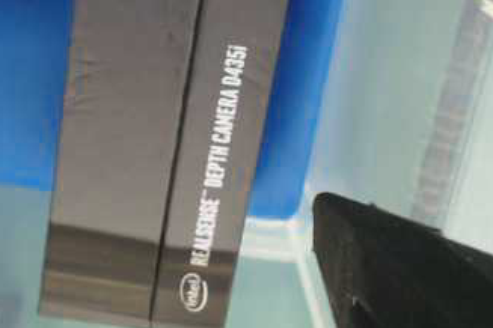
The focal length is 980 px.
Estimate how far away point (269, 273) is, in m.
0.347
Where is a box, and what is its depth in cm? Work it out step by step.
Location: (183, 62)
Opposite edges: (70, 49), (275, 74)
Span in pixels = √((275 - 70)² + (74 - 49)²) = 207 px
True span ≈ 5.2 cm
Depth = focal length · true span / span in pixels = 980 · 5.2 / 207 = 24.6 cm
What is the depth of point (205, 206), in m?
0.258
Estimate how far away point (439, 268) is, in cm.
11.2
